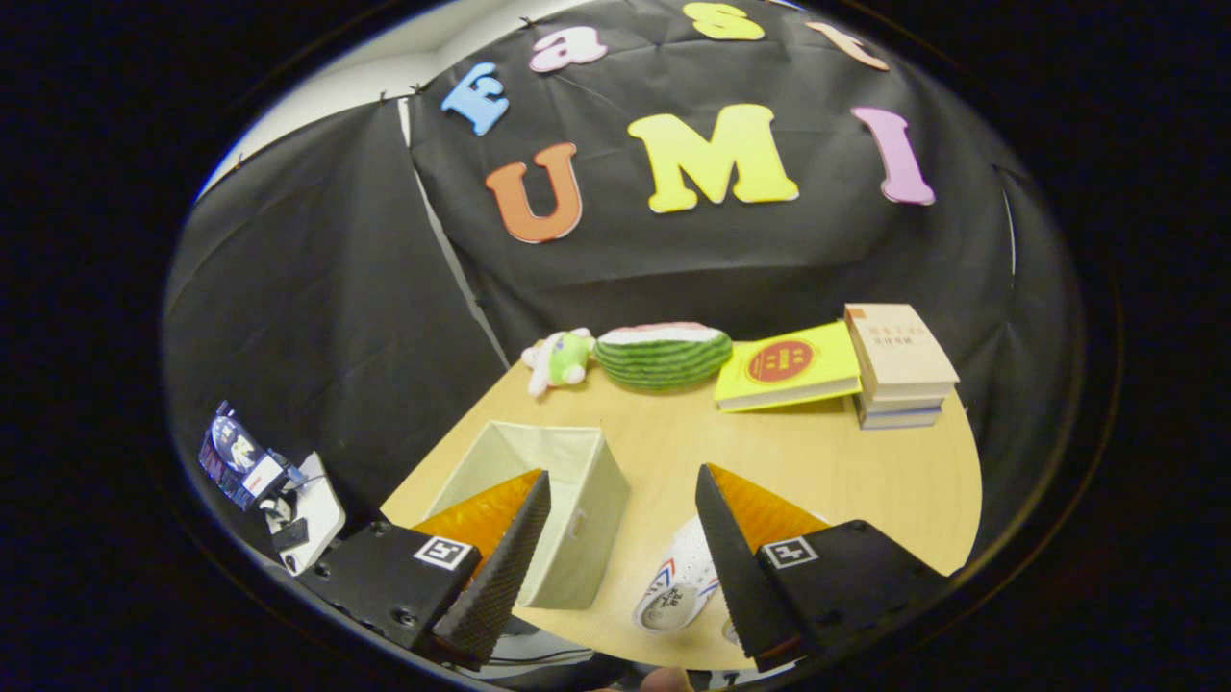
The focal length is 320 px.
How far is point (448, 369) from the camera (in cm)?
111.6
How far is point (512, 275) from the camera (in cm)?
100.1
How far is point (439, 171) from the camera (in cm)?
85.0
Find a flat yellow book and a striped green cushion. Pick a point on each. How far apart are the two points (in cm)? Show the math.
Flat yellow book: pixel (789, 365), depth ≈ 51.1 cm
Striped green cushion: pixel (664, 356), depth ≈ 59.3 cm
Difference across the image ≈ 22.1 cm
Depth difference = 59.3 − 51.1 = 8.2 cm
Straight-line distance = √(difference across the image² + depth difference²) = √(22.1² + 8.2²) = 23.6 cm
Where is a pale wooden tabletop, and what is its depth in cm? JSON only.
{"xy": [866, 471], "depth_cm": 35.5}
